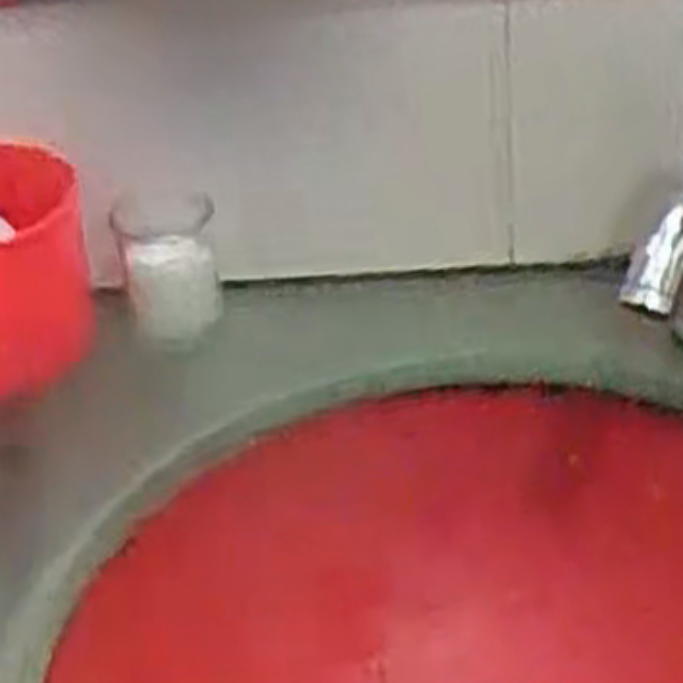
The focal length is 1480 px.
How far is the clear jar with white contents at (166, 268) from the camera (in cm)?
76.6
